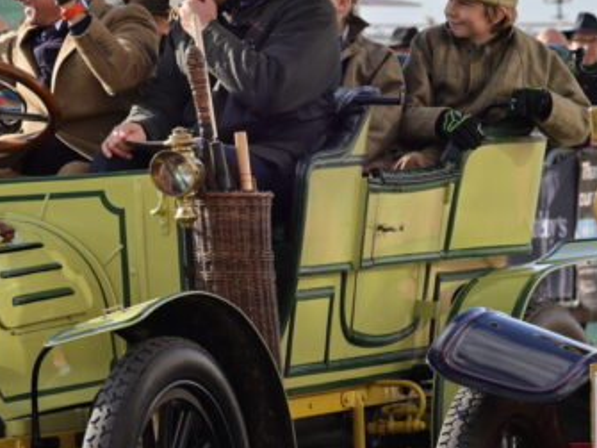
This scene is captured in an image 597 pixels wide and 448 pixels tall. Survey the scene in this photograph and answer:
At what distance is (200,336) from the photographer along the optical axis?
8130 mm

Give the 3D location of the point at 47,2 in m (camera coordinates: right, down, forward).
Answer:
(-0.80, -0.70, 9.57)

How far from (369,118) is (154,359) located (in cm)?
201

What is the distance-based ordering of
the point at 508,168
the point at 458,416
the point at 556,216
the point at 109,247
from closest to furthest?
the point at 458,416 → the point at 109,247 → the point at 508,168 → the point at 556,216

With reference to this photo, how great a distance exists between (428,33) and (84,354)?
344 cm

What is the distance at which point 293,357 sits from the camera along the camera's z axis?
8.74 meters

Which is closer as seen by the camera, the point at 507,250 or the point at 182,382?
the point at 182,382

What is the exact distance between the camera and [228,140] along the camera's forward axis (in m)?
9.18

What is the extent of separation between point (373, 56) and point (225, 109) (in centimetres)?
164

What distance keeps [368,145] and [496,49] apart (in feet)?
3.76

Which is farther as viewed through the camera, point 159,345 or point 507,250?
point 507,250

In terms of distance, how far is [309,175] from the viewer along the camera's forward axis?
28.5 feet

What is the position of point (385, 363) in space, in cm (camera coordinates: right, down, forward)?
(27, 43, 935)

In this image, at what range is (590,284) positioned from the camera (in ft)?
59.0

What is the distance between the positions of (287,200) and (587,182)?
9132 millimetres

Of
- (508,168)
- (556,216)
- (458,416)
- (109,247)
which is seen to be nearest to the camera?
(458,416)

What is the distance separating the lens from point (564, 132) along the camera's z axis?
10.2 m

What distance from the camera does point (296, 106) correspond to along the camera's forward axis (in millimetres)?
9006

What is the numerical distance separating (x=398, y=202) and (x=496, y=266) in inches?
32.1

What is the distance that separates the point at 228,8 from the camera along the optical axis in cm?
908

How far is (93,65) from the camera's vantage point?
919cm

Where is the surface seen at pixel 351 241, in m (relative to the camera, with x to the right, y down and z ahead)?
(0.16, 0.05, 9.02)

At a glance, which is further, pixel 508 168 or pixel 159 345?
pixel 508 168
